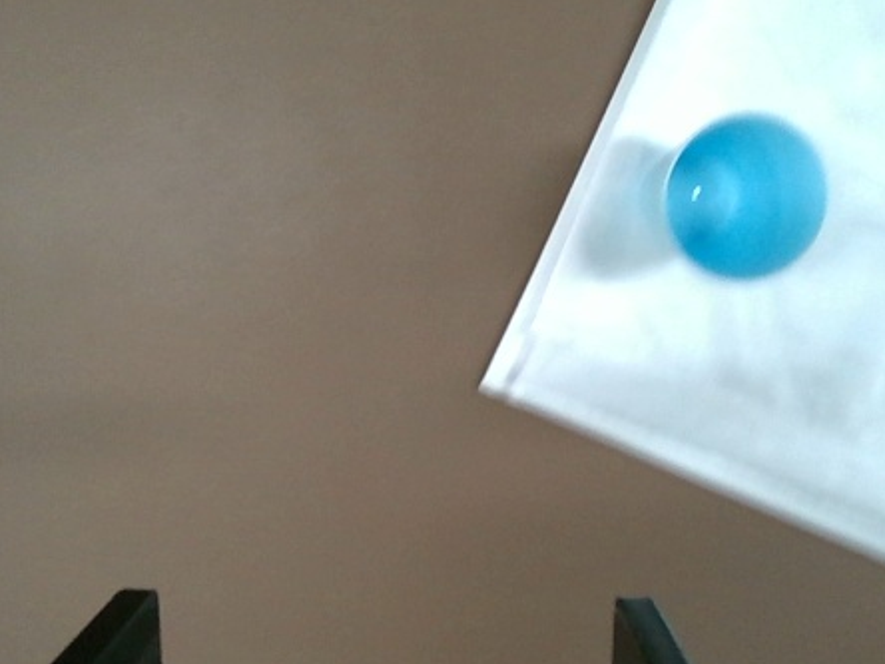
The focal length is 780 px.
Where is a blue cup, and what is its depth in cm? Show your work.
Position in the image: (746, 192)
Edge pixels: (689, 253), (804, 138)
Span in the image = √((804 − 689)² + (253 − 138)²) = 163 px
Real span ≈ 7.9 cm
Depth = focal length × real span ÷ span in the image = 780 × 7.9 ÷ 163 = 37.8 cm
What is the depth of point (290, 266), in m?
0.452
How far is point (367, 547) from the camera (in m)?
0.479
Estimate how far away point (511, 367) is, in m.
0.457
